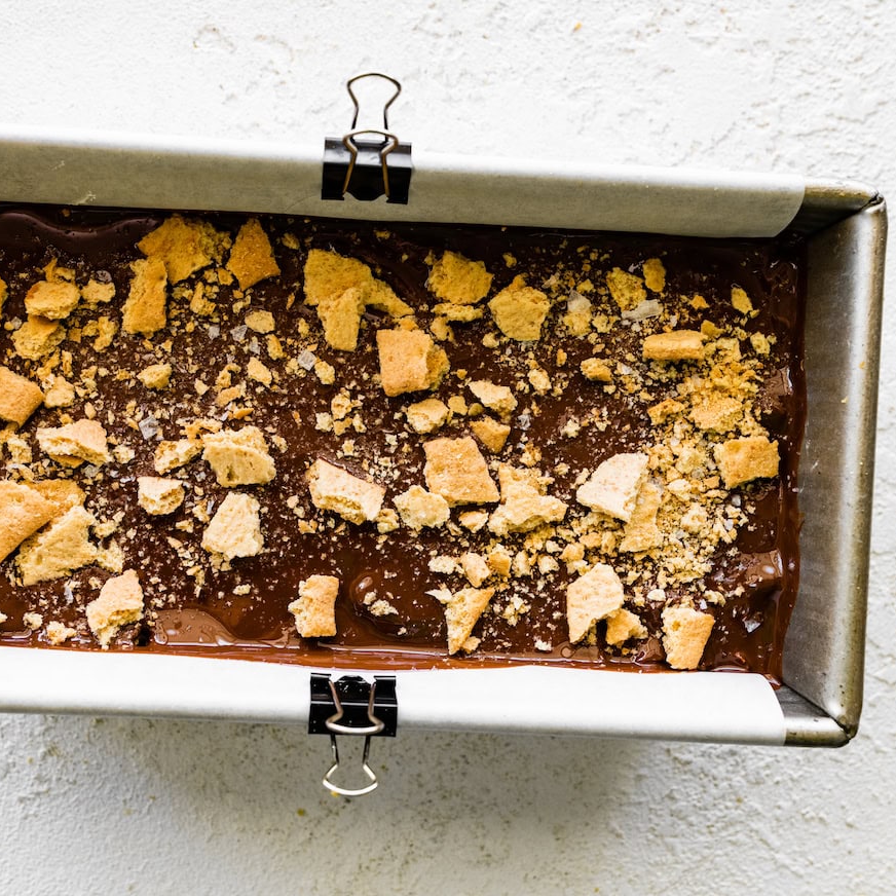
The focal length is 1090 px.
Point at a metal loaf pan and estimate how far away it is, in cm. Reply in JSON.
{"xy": [295, 185], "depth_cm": 24.3}
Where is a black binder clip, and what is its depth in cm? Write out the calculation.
Pixel: (368, 158)
Endpoints: (364, 201), (374, 72)
Apparent size = sqrt((374 - 364)^2 + (201 - 72)^2) = 129 px
Physical size: about 2.8 cm
Depth = focal length * physical size / apparent size = 1090 * 2.8 / 129 = 23.7 cm
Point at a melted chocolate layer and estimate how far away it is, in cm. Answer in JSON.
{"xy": [296, 417], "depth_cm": 25.9}
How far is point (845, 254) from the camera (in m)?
0.243
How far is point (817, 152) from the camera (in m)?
0.279
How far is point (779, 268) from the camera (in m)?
0.259
